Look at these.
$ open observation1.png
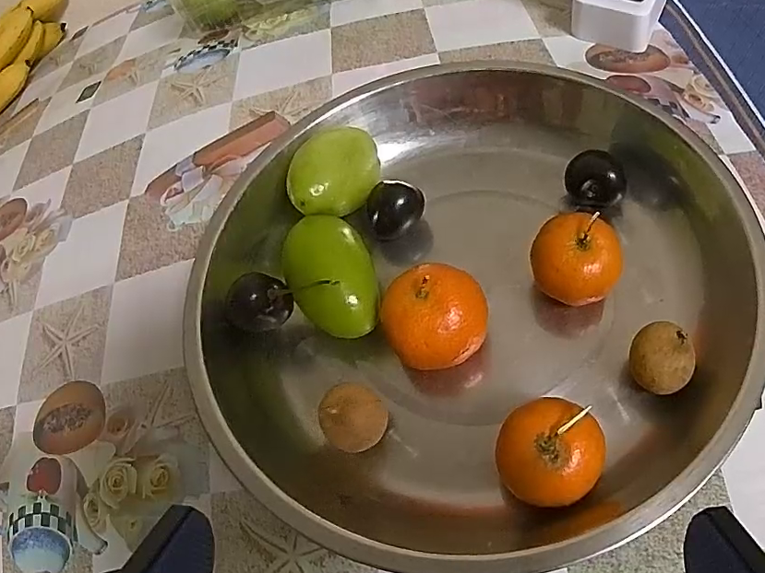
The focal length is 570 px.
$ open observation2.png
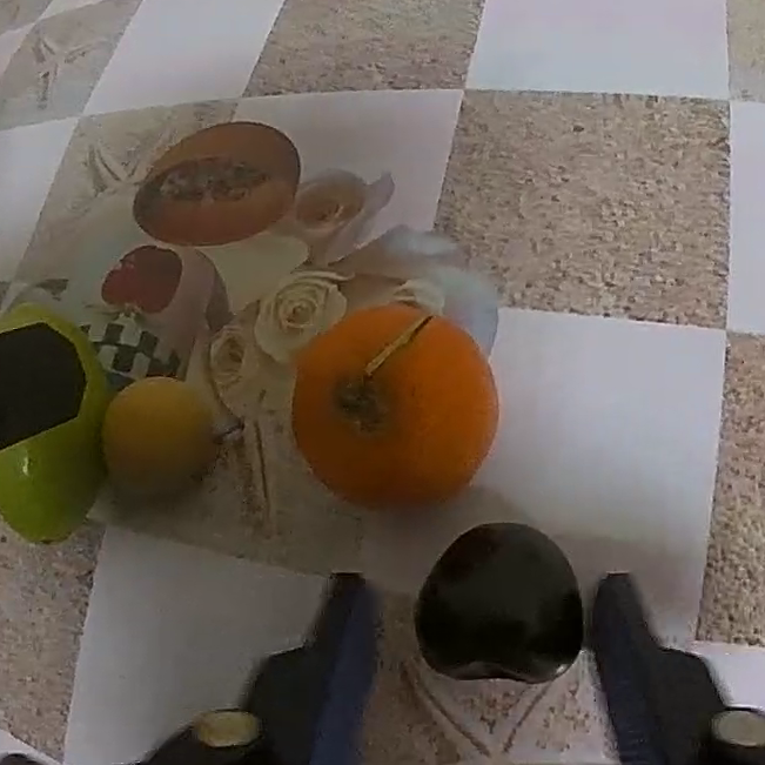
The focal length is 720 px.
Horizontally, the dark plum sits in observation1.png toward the left.
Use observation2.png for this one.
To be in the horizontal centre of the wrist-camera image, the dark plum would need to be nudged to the left.
